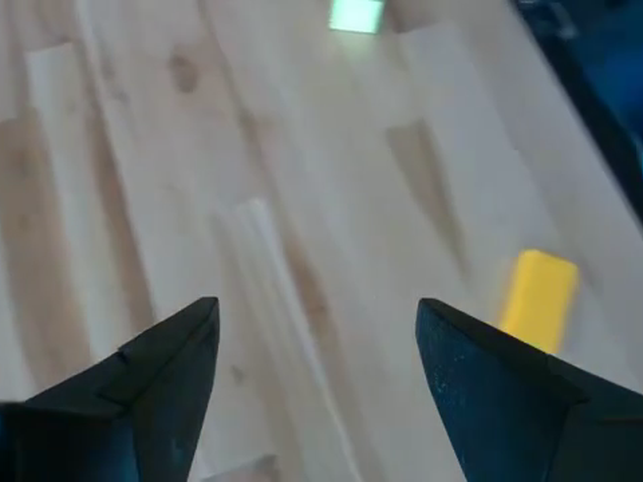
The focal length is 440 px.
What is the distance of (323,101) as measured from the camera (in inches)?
11.98

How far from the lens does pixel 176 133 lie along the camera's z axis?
29.2 cm

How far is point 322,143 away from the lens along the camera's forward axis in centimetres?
29.6

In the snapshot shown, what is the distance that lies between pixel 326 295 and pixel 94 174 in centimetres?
17.5

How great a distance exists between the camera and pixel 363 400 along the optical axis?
256mm

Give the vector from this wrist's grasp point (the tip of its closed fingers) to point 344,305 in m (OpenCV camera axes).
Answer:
(0.013, 0.020, 0.159)

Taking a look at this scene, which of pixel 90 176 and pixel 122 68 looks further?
pixel 122 68

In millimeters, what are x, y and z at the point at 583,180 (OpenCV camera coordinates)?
(173, -40, 301)

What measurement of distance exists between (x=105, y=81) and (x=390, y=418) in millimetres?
296

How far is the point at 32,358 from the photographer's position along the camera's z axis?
0.813 ft

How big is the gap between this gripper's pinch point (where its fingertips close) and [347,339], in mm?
160

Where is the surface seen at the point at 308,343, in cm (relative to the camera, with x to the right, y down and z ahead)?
(-0.8, 6.2, 26.2)

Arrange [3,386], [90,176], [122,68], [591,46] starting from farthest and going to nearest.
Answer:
[591,46] > [122,68] > [90,176] > [3,386]

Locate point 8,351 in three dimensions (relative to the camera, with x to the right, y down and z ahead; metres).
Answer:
(-0.191, 0.068, 0.248)

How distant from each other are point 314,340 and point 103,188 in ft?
0.56

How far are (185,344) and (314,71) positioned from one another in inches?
10.77

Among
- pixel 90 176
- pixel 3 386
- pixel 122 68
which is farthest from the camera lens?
pixel 122 68

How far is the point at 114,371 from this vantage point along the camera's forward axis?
0.06 meters

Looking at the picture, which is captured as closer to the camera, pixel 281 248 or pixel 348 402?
pixel 348 402

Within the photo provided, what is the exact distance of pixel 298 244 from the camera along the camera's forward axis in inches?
10.91

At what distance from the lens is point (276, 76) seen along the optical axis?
1.009 feet

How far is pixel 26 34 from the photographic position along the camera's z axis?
305 millimetres

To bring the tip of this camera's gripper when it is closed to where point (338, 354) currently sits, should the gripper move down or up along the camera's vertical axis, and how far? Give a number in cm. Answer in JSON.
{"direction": "down", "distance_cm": 4.8}

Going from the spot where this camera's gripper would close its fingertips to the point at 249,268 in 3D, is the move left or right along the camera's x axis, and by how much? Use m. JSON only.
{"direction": "left", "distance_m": 0.046}

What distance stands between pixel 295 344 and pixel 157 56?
0.744ft

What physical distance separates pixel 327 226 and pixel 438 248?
72 millimetres

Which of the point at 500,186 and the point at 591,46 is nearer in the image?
the point at 500,186
